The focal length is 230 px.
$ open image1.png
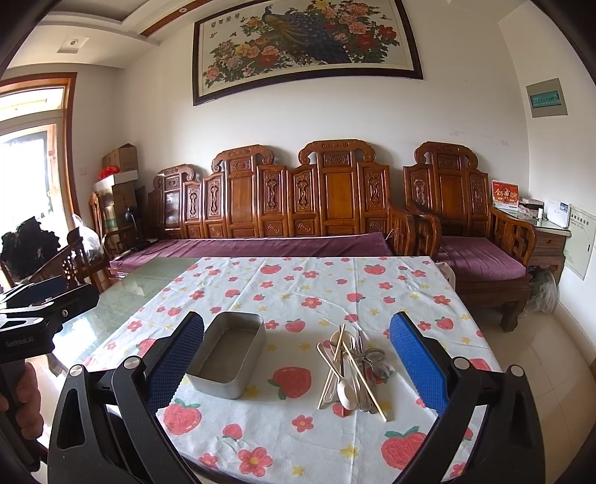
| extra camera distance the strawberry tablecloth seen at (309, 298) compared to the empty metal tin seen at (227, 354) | 19.8 cm |
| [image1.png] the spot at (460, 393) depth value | 4.8 cm |
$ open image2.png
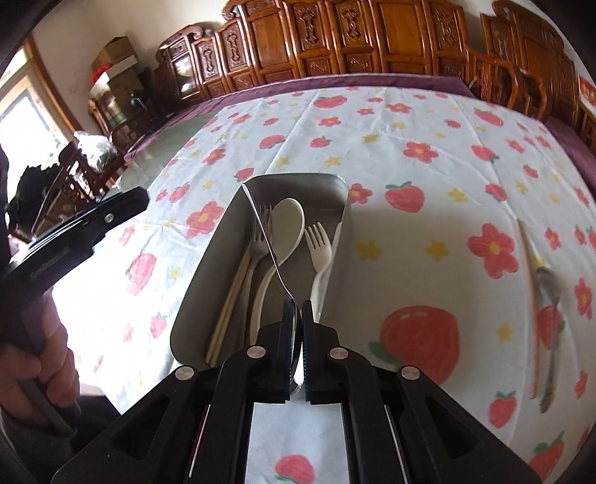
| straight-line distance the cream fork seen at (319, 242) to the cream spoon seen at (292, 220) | 3.6 cm |
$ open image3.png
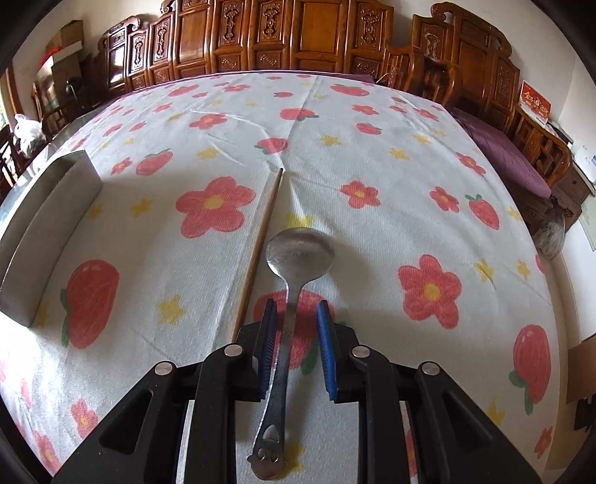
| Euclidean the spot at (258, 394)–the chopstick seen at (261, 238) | 10.9 cm |
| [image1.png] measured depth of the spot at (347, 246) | 128.8 cm |
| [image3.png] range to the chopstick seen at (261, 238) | 15.7 cm |
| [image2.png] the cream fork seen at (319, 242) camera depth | 22.9 cm |
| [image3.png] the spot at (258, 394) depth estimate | 6.5 cm |
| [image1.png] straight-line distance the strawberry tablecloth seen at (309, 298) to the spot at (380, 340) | 25.4 cm |
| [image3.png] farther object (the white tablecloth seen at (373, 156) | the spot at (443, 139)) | the spot at (443, 139) |
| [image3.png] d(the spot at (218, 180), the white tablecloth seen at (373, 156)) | 16.1 cm |
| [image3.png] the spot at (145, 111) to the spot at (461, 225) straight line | 57.3 cm |
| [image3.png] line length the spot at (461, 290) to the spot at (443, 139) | 27.2 cm |
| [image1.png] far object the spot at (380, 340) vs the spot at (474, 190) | the spot at (474, 190) |
